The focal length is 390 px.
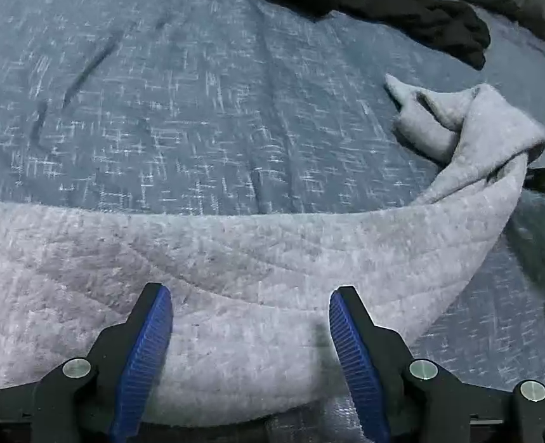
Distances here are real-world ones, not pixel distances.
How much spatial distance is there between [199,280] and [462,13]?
684 mm

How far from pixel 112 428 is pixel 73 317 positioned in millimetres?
62

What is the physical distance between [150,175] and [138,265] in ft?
0.317

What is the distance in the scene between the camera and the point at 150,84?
25.9 centimetres

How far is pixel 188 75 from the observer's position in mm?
279

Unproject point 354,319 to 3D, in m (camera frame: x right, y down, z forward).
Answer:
(0.022, 0.026, 0.102)

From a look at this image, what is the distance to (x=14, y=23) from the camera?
25.0cm

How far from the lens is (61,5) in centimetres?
28.3

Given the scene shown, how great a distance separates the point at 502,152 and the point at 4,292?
0.281 m

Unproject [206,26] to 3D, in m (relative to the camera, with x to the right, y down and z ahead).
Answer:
(-0.061, -0.183, 0.334)

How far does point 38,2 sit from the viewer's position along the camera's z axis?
0.907 feet

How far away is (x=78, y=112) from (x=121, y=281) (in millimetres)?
150

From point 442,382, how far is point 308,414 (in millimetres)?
113

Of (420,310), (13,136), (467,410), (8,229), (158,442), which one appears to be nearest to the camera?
(467,410)

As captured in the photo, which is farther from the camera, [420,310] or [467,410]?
[420,310]

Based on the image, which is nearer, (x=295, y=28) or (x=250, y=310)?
(x=250, y=310)

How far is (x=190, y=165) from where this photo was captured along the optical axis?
0.227m

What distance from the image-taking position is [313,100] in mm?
313

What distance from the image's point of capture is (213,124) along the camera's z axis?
25.5 cm

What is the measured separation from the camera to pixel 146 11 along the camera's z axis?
317 mm

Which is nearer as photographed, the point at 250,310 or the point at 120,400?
the point at 120,400

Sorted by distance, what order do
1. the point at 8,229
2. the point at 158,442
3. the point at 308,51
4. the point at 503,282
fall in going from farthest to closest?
the point at 308,51
the point at 503,282
the point at 158,442
the point at 8,229

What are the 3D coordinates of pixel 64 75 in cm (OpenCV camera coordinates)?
(-14.7, -10.1, 23.5)
